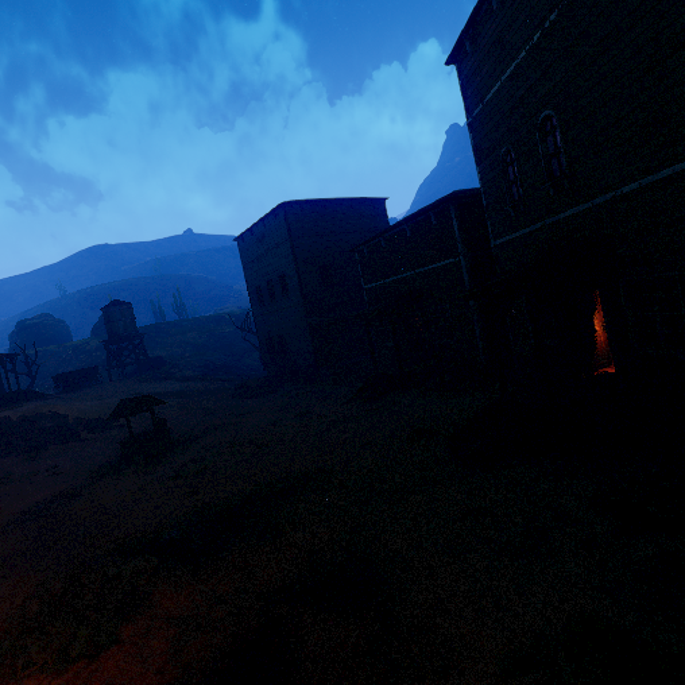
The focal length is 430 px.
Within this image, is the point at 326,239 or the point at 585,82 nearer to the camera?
the point at 585,82

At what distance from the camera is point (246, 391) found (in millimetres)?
26901

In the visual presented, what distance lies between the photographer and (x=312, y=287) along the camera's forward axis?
26411mm

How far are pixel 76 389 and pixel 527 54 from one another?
35.6m

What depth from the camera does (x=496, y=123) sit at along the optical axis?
1236 cm

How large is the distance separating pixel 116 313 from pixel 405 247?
27.3 m

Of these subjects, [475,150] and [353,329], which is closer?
[475,150]

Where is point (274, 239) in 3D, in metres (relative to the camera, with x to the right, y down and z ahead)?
(-4.45, -6.67, 27.35)

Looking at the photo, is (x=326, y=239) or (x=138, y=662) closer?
(x=138, y=662)

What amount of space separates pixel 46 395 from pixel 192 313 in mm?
41766

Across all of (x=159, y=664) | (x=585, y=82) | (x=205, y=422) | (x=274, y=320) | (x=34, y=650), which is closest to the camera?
(x=159, y=664)

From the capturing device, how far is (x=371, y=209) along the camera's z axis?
2938 centimetres

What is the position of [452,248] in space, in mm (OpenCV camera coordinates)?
(4066, -3537, 16398)

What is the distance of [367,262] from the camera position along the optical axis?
22333 mm

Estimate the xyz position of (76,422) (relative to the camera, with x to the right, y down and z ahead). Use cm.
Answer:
(-1475, 442, 2300)

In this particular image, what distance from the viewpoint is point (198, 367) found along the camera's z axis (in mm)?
39820

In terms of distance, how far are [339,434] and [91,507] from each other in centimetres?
754

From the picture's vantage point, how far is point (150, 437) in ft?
52.9

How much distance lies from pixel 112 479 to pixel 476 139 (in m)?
16.4

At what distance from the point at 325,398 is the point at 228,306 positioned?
56.6m

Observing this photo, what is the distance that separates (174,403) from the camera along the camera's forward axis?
2639cm

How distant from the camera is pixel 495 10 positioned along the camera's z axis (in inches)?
433

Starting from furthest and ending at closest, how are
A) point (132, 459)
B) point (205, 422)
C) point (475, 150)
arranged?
point (205, 422) > point (132, 459) > point (475, 150)
